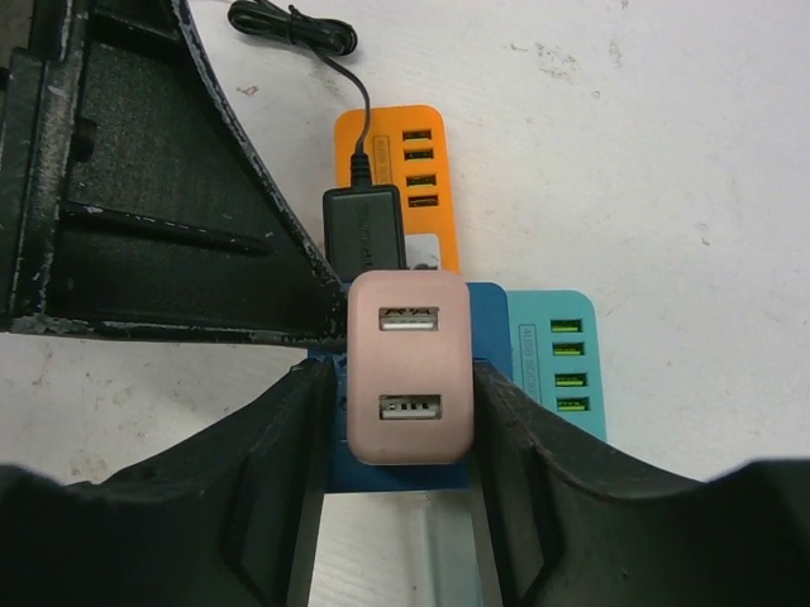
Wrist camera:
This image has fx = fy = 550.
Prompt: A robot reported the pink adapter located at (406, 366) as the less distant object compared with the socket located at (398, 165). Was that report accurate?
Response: yes

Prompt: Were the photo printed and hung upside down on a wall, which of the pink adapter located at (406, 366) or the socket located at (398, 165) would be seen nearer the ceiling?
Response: the pink adapter

